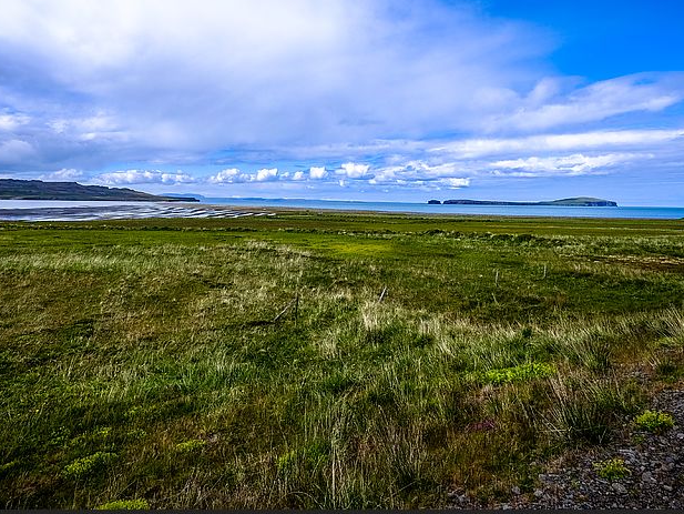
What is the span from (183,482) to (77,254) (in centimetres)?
3948

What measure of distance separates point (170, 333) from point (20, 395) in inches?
279

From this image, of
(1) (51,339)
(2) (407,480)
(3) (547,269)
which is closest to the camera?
(2) (407,480)

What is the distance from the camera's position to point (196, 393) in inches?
521

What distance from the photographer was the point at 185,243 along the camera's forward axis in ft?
182

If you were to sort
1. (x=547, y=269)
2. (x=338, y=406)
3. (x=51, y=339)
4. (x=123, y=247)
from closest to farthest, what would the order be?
(x=338, y=406), (x=51, y=339), (x=547, y=269), (x=123, y=247)

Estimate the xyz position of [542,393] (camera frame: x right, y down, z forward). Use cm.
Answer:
(469, 316, 1023)

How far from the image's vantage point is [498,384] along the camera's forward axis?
1145 centimetres

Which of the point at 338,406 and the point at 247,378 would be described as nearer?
the point at 338,406

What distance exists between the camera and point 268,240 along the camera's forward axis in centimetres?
6214

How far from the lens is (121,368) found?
15149 mm

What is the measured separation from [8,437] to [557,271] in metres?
36.1

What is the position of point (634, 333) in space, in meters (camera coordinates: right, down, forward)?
(10.50, 2.70, 15.61)

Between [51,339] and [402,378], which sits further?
[51,339]

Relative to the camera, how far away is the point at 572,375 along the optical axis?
1094cm

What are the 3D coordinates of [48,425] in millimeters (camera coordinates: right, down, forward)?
(-7554, 4295, 10938)

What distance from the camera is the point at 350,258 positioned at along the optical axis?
44.3m

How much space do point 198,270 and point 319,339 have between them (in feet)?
64.7

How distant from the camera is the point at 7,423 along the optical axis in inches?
431

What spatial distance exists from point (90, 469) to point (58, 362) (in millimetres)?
8434

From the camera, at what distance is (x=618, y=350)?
13452mm

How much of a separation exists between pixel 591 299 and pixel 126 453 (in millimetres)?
25928

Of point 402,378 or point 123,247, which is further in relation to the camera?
point 123,247
